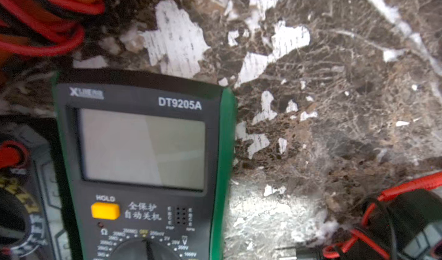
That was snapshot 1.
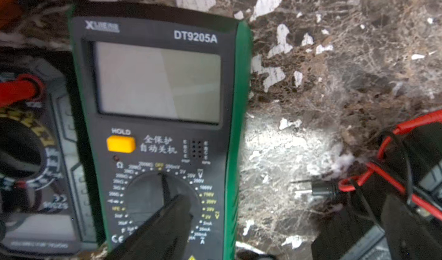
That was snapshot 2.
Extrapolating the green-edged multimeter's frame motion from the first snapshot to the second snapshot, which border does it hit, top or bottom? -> Top.
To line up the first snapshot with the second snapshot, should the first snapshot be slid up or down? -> Up.
